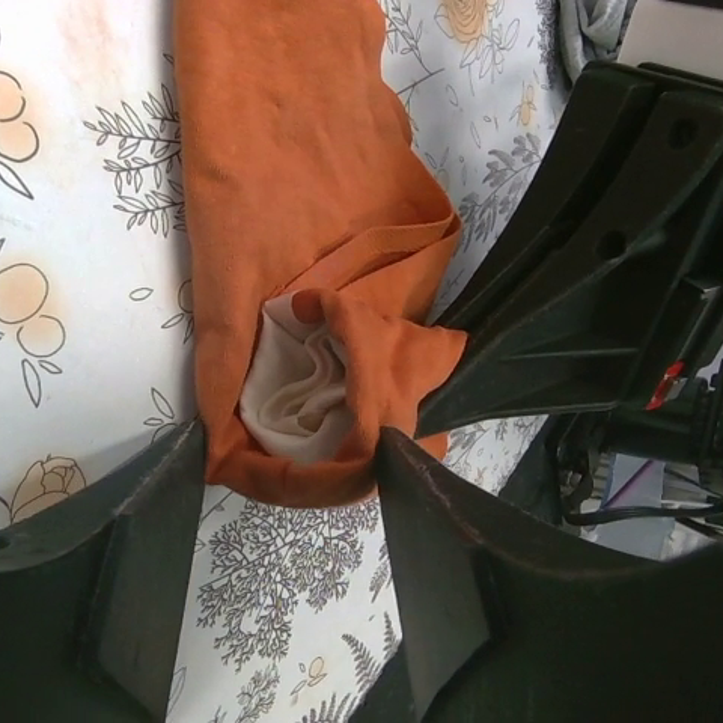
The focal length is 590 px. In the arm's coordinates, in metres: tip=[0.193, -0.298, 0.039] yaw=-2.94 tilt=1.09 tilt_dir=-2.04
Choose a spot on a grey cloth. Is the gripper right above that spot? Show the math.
Grey cloth: at (592, 29)
Going straight down, the gripper lands at: (288, 438)
Offset right in the image: about 0.211 m
Offset up in the image: about 0.167 m
Image right, in the arm's axes = (cos(yaw), sin(yaw)) = (cos(-2.94), sin(-2.94)) = (-0.980, -0.200)
Image up, in the arm's axes = (-sin(yaw), cos(yaw)) = (0.200, -0.980)
Move = offset right * image right + offset up * image up = 0.211 * (-0.980, -0.200) + 0.167 * (0.200, -0.980) = (-0.173, -0.206) m
Goal = tip + move = (0.193, -0.298) + (-0.173, -0.206) = (0.020, -0.504) m
Length of the move = sqrt((-0.173)^2 + (-0.206)^2) = 0.269 m
Lined up (within 0.02 m)? 0.269 >= 0.02, so no
